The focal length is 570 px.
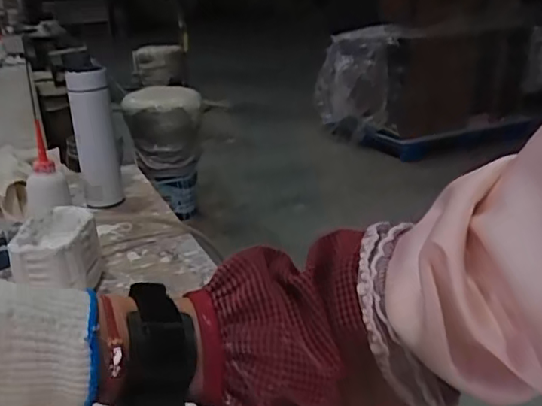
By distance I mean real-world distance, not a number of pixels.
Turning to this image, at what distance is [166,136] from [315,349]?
7.760ft

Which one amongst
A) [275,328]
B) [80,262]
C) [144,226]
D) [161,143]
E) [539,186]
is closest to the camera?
[539,186]

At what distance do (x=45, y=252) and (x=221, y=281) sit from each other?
0.346 metres

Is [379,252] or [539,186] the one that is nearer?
[539,186]

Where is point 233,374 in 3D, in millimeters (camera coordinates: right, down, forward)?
(-19, 87, 290)

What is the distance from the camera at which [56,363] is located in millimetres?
253

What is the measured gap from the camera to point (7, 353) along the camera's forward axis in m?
0.240

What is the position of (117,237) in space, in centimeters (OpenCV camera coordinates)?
(-22.0, 5.0, 81.2)

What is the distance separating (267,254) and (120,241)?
502 mm

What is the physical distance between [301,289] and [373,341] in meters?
0.045

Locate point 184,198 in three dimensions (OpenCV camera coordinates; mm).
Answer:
(-416, -20, 2716)

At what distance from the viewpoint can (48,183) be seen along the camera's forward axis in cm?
79.5

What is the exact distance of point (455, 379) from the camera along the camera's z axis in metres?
0.268

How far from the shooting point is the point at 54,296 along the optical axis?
26.3 cm

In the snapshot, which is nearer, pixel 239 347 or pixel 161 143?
pixel 239 347

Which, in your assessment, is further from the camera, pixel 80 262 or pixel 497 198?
pixel 80 262

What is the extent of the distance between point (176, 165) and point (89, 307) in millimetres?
2448

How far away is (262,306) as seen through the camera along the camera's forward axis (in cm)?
29.0

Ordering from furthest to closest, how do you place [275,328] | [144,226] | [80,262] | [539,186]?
[144,226]
[80,262]
[275,328]
[539,186]

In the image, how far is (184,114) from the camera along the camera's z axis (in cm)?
259.3

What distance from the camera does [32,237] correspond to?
655 mm

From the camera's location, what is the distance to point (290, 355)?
27.7 centimetres

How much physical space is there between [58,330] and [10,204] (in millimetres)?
665
